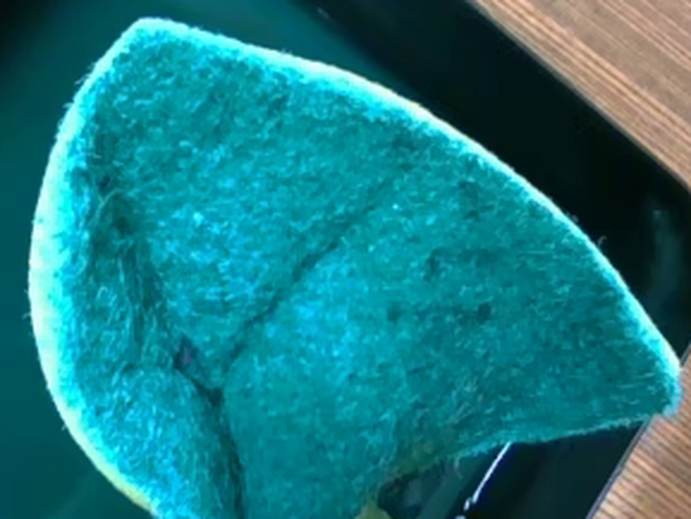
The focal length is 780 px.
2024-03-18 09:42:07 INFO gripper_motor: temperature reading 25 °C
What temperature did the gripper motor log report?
The log reported a temperature of 25 °C.
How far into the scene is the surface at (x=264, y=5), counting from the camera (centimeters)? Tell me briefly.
About 20.8cm from the camera.
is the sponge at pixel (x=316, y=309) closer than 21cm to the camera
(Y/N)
Y
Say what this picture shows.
A fuzzy teal piece of material with a crease across it is seen close up, in front of a dark, shiny surface.
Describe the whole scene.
A fuzzy teal piece with a bright, pale edge fills most of the view, and a crease runs across it. Behind it is a dark, glossy surface, with brown wood grain showing at the right side.
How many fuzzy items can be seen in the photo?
Just one.
